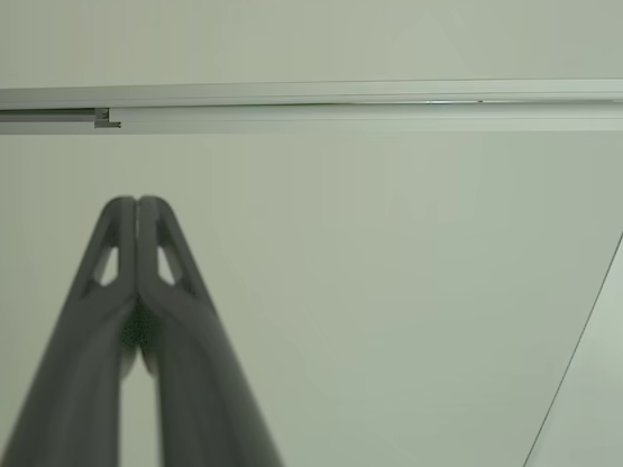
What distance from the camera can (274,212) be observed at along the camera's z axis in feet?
2.706

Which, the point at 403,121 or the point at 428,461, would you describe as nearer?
the point at 403,121

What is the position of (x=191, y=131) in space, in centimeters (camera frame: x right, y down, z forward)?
(-15.7, -13.6, 72.2)

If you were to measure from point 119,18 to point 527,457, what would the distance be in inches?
45.81

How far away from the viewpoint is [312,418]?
1087 mm

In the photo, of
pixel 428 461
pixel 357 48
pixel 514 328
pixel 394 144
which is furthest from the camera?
pixel 428 461

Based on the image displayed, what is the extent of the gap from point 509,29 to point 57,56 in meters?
0.572

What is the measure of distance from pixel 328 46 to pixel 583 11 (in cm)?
32.2

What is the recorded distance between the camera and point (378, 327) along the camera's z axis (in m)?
1.000

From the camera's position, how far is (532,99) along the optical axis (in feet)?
2.740

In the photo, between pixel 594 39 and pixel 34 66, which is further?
pixel 594 39

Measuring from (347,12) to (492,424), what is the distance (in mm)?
861

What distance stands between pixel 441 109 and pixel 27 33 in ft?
1.831

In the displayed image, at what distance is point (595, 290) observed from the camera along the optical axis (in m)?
1.065

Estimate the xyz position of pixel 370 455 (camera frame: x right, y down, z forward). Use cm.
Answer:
(10.5, 42.7, 118.2)

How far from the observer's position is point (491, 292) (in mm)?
1013

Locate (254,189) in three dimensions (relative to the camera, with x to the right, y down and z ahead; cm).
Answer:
(-8.0, -6.3, 79.5)

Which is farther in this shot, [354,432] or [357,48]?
[354,432]

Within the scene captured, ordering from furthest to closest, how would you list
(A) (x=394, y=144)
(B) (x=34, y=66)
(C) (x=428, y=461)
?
(C) (x=428, y=461), (A) (x=394, y=144), (B) (x=34, y=66)

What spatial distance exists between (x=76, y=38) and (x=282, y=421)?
76.9 cm

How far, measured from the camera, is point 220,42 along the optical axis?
66.5 centimetres

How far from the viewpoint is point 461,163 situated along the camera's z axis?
861 mm

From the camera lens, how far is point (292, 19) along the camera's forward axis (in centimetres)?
67.6
